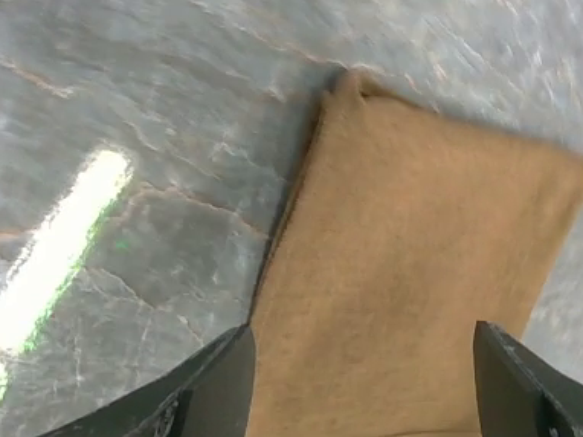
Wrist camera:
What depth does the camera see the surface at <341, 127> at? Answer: 30.0 centimeters
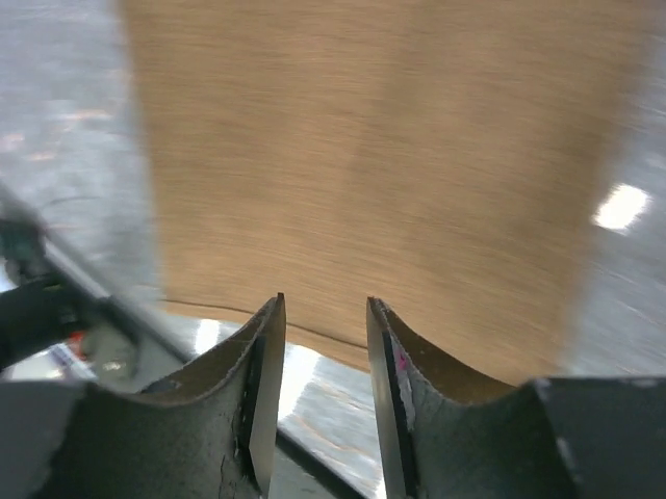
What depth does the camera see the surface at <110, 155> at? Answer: 29.4 centimeters
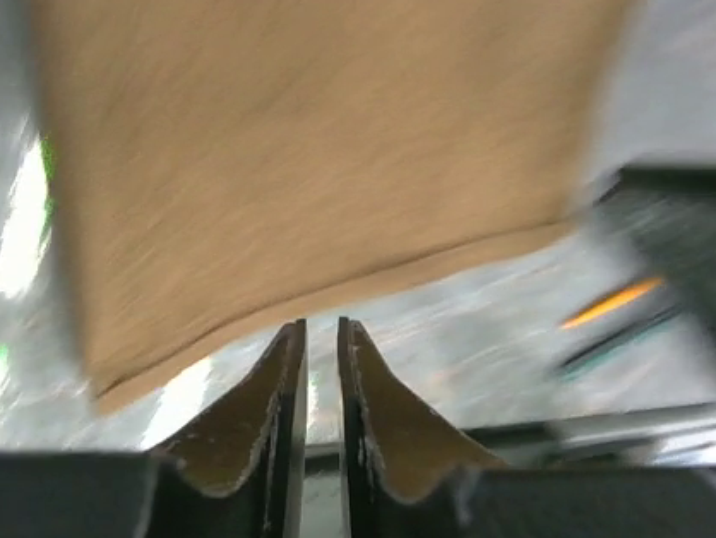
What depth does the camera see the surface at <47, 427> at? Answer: 23.9 centimeters
